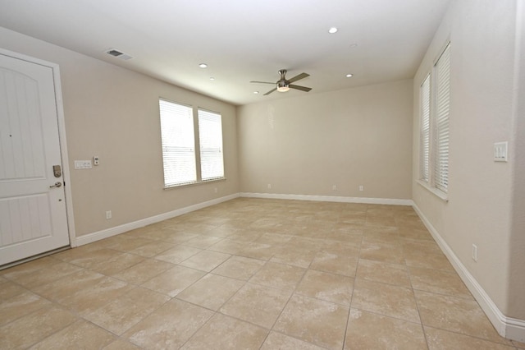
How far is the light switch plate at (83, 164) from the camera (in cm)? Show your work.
Edge pixels: (74, 164), (92, 164)
Actual size ~ 27.4 cm
Size in the image = 92 - 74 = 18 px
Focal length ~ 220 px
Depth = focal length * actual size / size in the image = 220 * 27.4 / 18 = 334.9 cm
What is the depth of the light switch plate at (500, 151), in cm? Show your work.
Edge pixels: (500, 141), (500, 161)
Actual size ~ 13.2 cm
Size in the image = 161 - 141 = 20 px
Depth = focal length * actual size / size in the image = 220 * 13.2 / 20 = 145.2 cm
